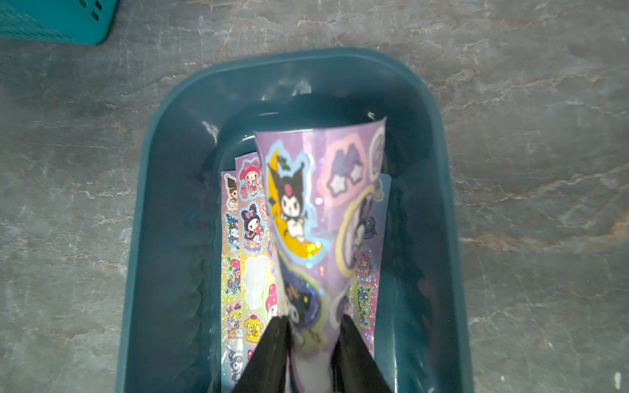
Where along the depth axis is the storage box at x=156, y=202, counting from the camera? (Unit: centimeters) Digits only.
14.0

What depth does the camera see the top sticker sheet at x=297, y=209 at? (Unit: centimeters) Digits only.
6.0

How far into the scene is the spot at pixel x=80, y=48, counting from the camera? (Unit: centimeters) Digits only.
24.0

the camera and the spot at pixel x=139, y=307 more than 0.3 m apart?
No

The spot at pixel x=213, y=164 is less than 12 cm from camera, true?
No

